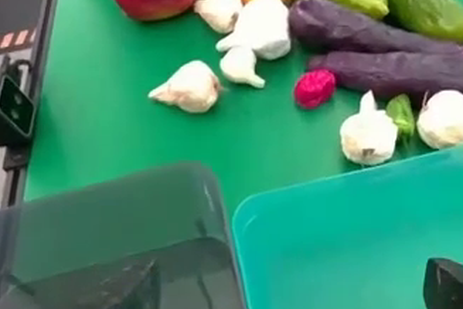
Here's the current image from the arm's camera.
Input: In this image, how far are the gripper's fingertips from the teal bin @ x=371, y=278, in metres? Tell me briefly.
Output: About 0.211 meters.
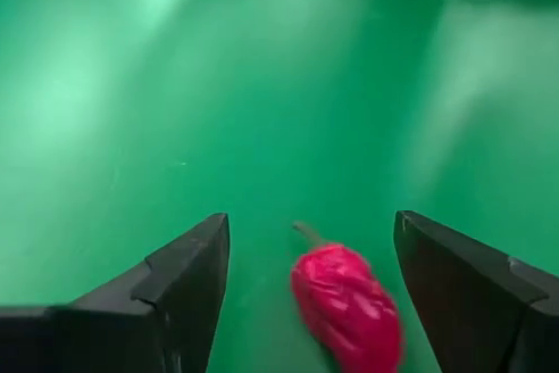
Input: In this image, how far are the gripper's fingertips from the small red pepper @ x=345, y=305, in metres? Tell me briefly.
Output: About 0.024 meters.
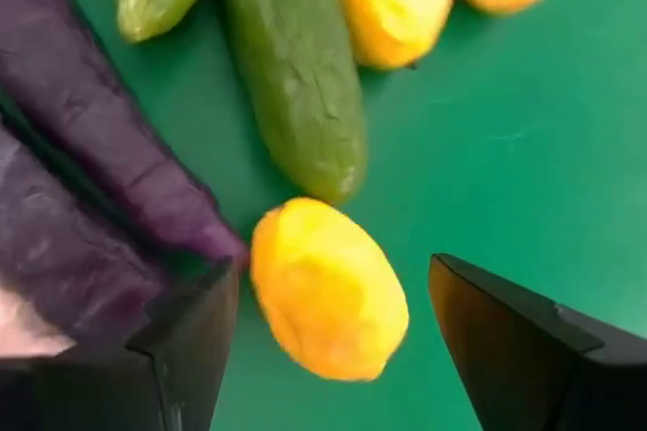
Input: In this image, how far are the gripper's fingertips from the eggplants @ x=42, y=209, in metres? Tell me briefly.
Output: About 0.090 meters.
